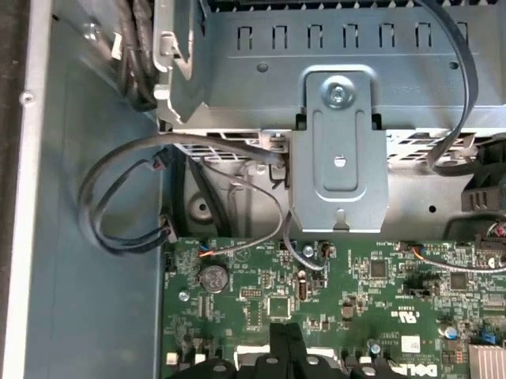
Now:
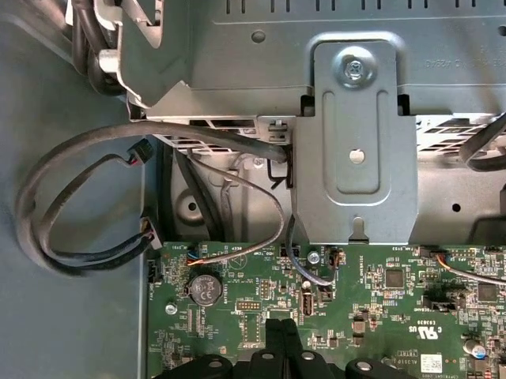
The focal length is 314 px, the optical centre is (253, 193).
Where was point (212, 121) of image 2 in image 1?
[224, 133]
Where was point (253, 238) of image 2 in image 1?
[255, 234]
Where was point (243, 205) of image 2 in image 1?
[246, 207]
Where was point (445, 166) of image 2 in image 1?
[422, 174]
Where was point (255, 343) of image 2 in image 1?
[257, 326]
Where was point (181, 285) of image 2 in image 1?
[193, 275]
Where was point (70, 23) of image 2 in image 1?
[116, 57]
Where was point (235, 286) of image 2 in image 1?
[239, 276]
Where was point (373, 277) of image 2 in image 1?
[360, 268]
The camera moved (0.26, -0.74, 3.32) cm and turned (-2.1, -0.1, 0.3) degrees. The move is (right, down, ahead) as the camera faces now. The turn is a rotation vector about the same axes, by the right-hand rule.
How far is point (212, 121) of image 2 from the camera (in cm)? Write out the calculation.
Same point in image 1: (224, 133)
Lens distortion: small
With the camera's turn undone = (224, 133) rotated by (2.1, 0.1, -0.3) degrees = (224, 121)
Parallax in x = 224 - 212 = 12 px
Pixels from centre = 224 - 253 = -29 px
Depth = (focal length · move right - pixels from centre · move ahead) / parallax = (314 · 0.26 - (-29) · 3.32) / 12 = (81.64 - (-96.28)) / 12 = 177.92 / 12 = 14.8 cm
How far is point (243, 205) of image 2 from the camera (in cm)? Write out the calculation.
Same point in image 1: (246, 207)
Lens distortion: small
With the camera's turn undone = (246, 207) rotated by (2.1, 0.1, -0.3) degrees = (247, 196)
Parallax in y = 196 - 205 = -9 px, too small to triangulate
Depth by eye ≈ 22.7 cm
